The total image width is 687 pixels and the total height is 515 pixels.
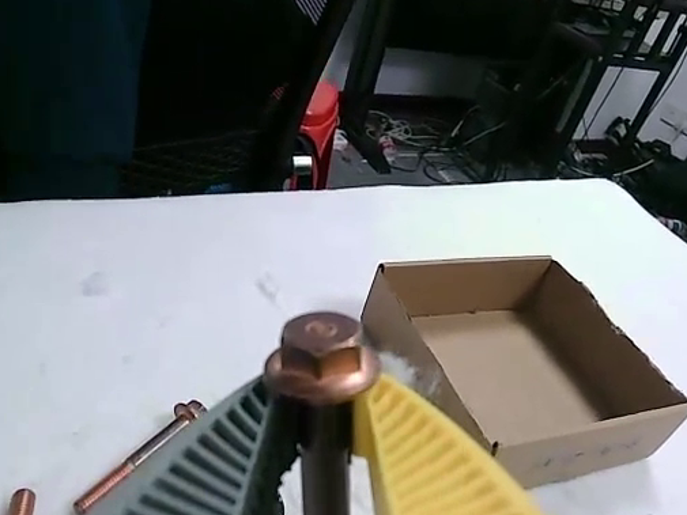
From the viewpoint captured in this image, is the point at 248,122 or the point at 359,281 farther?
the point at 248,122

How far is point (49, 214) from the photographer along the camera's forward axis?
14.97 inches

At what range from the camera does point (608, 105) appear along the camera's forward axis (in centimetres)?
210.0

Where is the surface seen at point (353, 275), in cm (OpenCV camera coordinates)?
(0.6, 1.2, 41.0)

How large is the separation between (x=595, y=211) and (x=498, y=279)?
24.2 cm

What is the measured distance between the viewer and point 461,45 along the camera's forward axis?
6.188 ft

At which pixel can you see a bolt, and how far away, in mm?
[320, 362], 108 mm

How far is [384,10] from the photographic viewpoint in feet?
4.91

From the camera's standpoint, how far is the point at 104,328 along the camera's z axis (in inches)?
12.65

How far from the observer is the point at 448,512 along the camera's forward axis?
8.7 cm

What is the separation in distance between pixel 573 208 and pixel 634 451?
0.981ft

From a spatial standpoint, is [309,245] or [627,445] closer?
[627,445]

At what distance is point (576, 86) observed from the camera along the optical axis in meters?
1.81

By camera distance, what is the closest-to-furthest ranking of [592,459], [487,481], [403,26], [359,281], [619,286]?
1. [487,481]
2. [592,459]
3. [359,281]
4. [619,286]
5. [403,26]

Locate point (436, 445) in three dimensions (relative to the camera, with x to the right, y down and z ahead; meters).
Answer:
(0.015, 0.031, 0.101)

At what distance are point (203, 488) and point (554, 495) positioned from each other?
0.919ft

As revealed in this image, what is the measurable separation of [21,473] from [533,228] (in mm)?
431

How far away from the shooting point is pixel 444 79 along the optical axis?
2.04m
